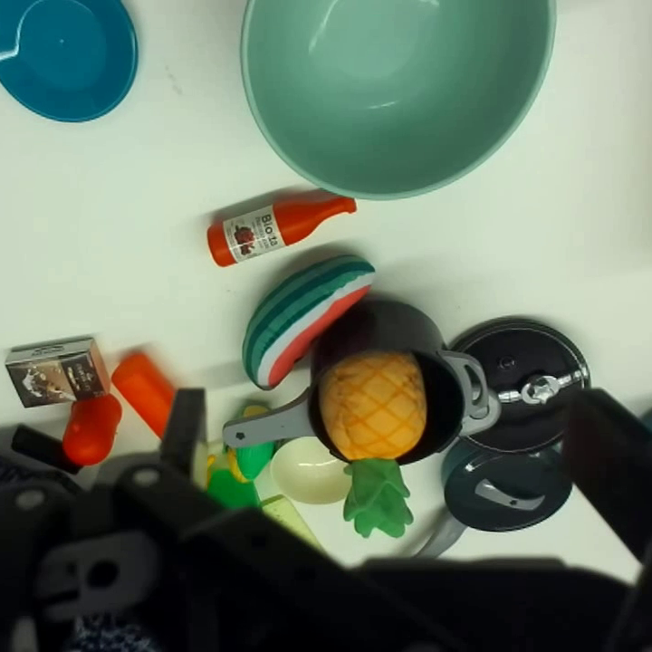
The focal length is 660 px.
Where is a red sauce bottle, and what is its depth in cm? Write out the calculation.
Pixel: (296, 222)
Opposite edges: (273, 201), (288, 245)
Size in the image = sqrt((288 - 273)^2 + (245 - 201)^2) = 46 px
Actual size: about 3.3 cm
Depth = focal length * actual size / size in the image = 660 * 3.3 / 46 = 47.3 cm
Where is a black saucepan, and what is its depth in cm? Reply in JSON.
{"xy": [382, 326], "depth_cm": 49.7}
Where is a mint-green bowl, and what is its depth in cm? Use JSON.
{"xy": [396, 100], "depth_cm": 43.6}
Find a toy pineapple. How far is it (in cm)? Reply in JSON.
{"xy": [373, 405], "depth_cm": 48.4}
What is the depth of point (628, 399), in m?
0.589
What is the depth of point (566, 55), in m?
0.437
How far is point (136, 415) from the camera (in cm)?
60.4
